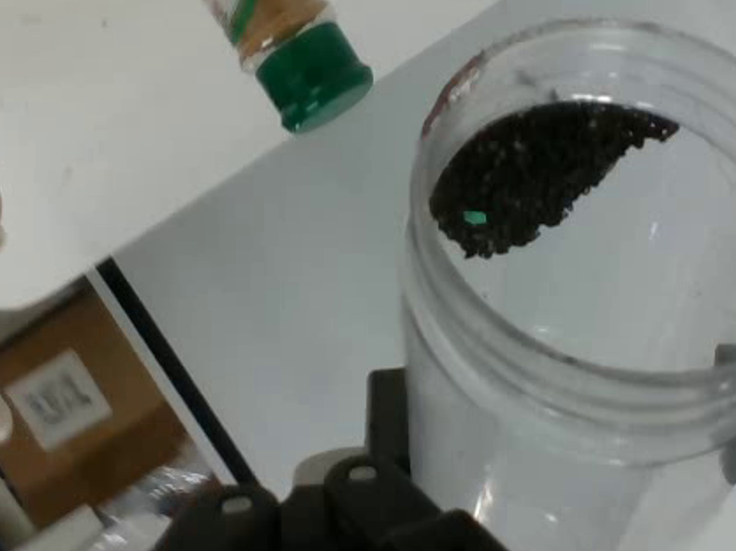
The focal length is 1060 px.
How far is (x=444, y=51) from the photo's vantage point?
0.995 meters

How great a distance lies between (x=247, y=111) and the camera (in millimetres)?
718

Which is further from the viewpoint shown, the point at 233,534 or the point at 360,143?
the point at 360,143

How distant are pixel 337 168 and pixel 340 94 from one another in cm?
74.0

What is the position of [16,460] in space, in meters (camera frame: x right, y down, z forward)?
(-0.445, 0.235, 1.371)

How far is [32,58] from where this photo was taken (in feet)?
1.478

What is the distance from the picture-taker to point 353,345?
1112mm

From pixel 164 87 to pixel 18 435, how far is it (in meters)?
0.920

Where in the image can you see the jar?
[622, 282]

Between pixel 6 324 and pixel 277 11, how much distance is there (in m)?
1.071

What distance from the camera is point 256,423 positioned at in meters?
1.148

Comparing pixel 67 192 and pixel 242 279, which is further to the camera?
pixel 242 279

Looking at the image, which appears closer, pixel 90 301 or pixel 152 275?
pixel 152 275

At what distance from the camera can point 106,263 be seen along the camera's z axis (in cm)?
101.5

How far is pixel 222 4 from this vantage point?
35.8cm

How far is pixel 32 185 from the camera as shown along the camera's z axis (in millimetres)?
599

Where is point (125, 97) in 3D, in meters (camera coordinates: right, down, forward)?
(-0.125, -0.092, 0.558)
